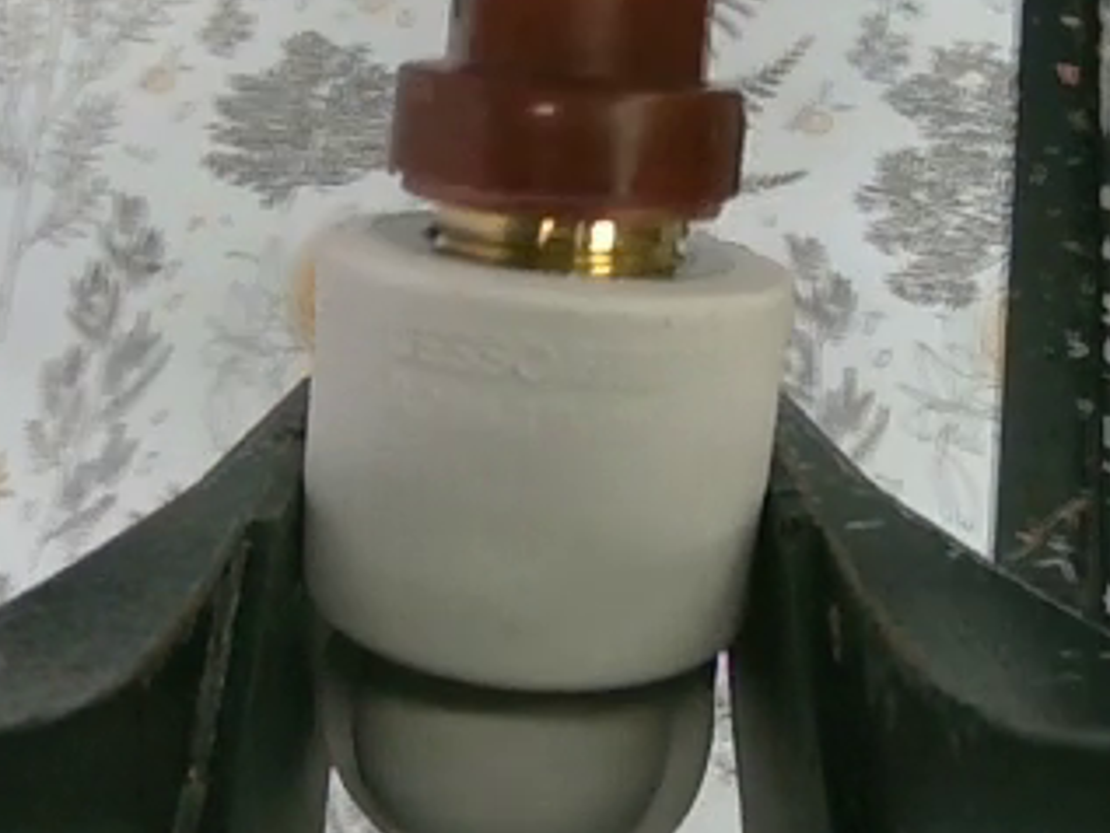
**In the frame, which way do you look from the white fitting near <533, 446> to find the brown faucet near <565, 138>: down or up?**
Up.

**Is the white fitting near <533, 446> narrower than a width of 60 mm?**
Yep.

